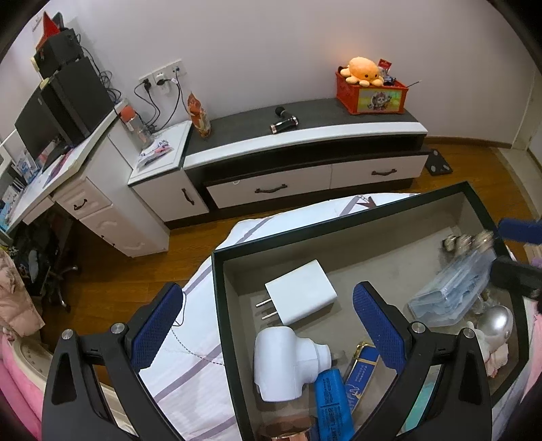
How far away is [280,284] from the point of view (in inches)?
6.55

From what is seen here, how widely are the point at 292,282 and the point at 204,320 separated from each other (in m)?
0.097

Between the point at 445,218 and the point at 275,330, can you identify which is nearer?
the point at 275,330

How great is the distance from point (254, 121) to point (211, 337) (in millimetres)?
942

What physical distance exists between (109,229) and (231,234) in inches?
37.08

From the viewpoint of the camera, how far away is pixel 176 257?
3.505ft

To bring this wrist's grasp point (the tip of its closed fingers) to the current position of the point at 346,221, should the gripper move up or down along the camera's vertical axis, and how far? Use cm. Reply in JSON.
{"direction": "up", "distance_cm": 3.7}

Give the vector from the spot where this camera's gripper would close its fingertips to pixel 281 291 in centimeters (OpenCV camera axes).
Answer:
(1.3, 2.0, 3.3)

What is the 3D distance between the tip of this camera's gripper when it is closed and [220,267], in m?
0.046

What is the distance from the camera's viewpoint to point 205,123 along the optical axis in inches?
34.46

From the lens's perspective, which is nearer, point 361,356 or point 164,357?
point 361,356

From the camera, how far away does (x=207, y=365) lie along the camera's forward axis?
0.159 m

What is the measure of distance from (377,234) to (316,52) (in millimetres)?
1014

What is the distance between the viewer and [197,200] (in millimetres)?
994

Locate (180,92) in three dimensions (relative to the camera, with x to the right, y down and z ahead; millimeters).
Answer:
(-430, -655, 837)

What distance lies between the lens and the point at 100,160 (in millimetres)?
636

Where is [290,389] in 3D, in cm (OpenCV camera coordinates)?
(1.5, 10.5, 10.1)

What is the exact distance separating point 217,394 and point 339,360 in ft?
0.378

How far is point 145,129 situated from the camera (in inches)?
34.80

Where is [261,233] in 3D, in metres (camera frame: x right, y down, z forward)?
(-0.005, 0.012, 0.229)

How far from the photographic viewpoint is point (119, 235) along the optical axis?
890 mm

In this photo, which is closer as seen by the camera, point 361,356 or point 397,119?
point 361,356

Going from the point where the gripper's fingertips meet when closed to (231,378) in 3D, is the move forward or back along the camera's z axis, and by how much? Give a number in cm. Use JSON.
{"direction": "back", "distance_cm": 2.3}

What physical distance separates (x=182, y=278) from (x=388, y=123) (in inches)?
50.27

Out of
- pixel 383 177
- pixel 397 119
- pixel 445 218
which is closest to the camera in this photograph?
pixel 445 218

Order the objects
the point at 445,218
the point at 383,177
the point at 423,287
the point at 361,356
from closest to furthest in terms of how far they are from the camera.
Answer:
the point at 361,356, the point at 423,287, the point at 445,218, the point at 383,177

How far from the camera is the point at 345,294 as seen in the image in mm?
173
